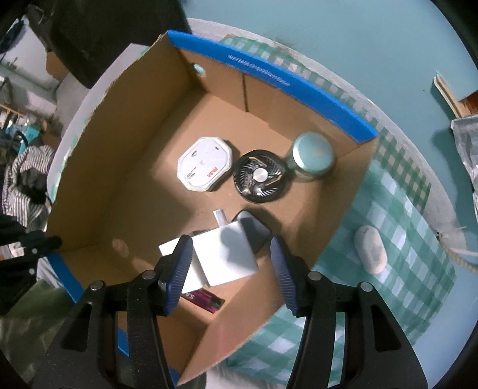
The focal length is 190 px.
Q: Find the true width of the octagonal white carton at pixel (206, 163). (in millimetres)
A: Around 69 mm across.
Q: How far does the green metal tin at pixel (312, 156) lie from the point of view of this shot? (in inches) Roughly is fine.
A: Close to 6 in.
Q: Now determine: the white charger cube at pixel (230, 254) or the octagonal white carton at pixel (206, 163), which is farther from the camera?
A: The octagonal white carton lies farther out.
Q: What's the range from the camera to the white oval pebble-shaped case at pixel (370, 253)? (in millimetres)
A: 175 mm or so.
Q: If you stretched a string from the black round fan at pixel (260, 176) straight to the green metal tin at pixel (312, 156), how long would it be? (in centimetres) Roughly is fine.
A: About 6 cm, straight-line.
